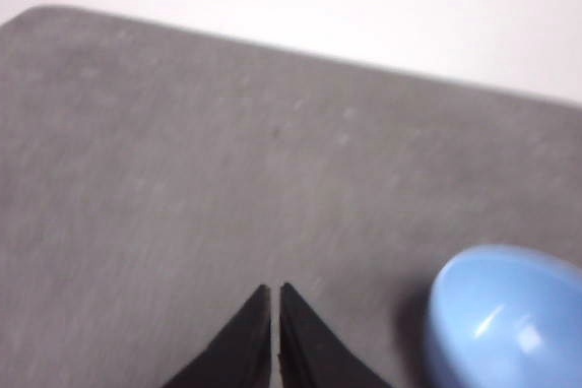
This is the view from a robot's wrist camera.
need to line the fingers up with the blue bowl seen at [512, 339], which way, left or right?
Right.
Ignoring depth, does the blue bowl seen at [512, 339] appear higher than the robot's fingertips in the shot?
No.
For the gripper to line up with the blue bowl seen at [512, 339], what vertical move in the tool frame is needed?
5.0 in down.
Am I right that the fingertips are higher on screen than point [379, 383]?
Yes.
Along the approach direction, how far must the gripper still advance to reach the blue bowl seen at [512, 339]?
5.5 in.
